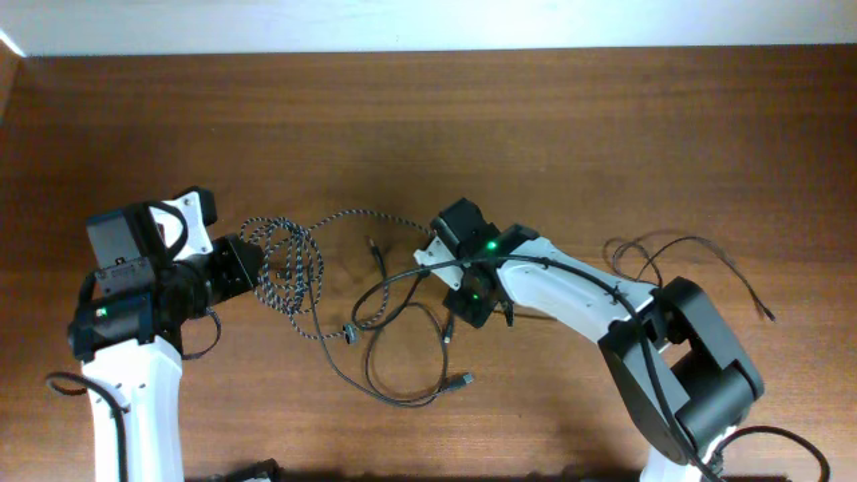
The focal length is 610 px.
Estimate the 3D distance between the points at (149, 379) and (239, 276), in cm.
20.3
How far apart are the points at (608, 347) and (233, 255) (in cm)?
40.4
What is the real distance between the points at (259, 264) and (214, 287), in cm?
10.1
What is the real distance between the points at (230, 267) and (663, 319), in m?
0.442
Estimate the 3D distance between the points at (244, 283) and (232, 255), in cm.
3.3
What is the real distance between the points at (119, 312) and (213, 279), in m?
0.145
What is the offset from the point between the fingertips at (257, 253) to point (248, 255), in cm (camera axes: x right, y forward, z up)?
-0.9, -1.0, -0.1
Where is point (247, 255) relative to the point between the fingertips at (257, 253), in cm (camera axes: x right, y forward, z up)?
-1.0, -1.2, -0.1
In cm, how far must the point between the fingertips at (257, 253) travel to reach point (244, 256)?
2.0
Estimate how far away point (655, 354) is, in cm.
47.0
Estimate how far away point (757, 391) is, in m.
0.487
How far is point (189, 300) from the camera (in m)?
0.613
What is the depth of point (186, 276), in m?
0.621
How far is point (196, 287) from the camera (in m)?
0.623
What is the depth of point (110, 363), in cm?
48.3
